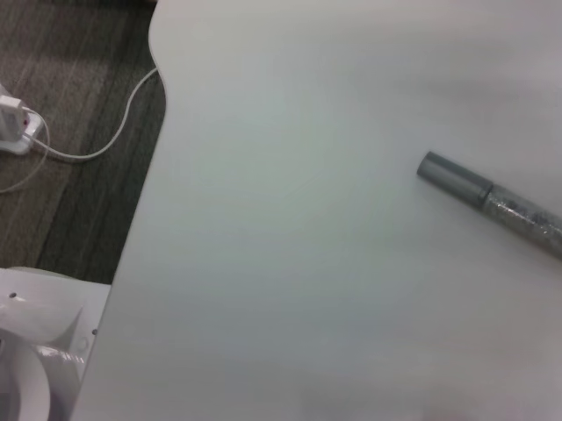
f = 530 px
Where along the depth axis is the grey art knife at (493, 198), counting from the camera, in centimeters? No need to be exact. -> roughly 24 cm
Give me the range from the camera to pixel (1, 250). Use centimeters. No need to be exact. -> roughly 115 cm
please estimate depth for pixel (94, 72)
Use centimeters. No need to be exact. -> roughly 134 cm
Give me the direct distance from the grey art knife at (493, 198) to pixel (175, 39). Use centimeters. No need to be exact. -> roughly 19 cm
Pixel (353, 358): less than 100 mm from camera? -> no
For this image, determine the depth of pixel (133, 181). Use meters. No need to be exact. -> roughly 1.20 m
